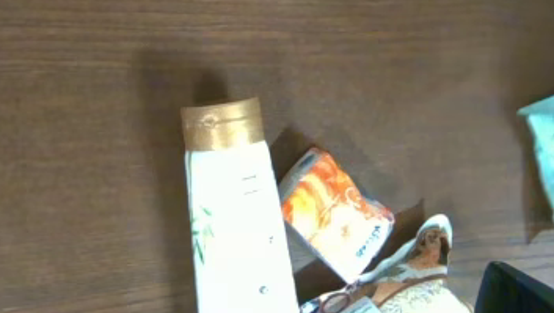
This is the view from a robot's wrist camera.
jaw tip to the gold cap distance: 7.6 inches
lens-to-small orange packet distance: 12.8 inches
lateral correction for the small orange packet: right
